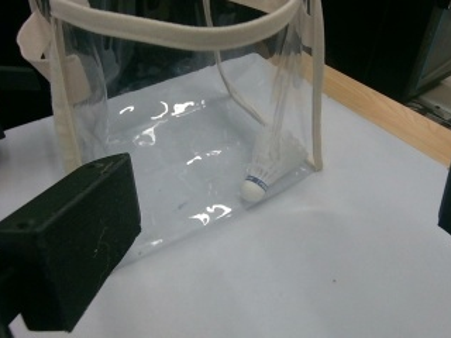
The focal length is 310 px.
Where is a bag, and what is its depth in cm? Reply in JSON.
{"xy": [183, 76], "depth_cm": 53.2}
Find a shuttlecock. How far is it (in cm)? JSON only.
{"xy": [279, 155], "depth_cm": 37.1}
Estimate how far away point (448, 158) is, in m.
0.396
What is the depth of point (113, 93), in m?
0.469
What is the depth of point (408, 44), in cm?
140.3
